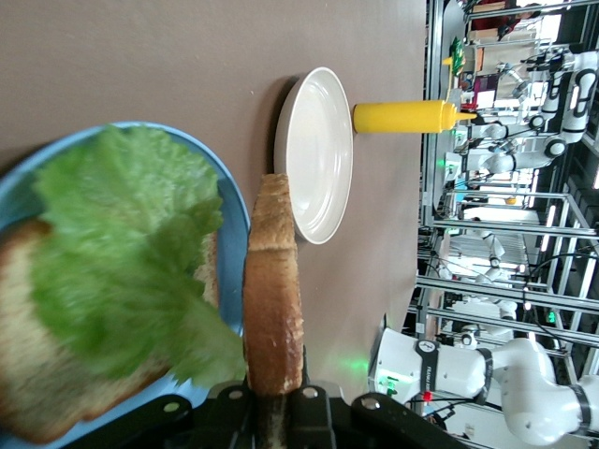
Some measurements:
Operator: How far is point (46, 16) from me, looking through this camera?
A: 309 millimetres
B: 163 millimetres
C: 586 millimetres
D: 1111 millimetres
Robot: B
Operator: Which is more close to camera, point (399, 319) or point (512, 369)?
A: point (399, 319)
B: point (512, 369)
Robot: B
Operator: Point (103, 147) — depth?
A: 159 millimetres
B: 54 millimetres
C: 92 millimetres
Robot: A
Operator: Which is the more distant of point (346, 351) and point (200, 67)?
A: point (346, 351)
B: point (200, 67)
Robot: A
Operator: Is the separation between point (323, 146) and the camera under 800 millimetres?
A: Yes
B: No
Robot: A
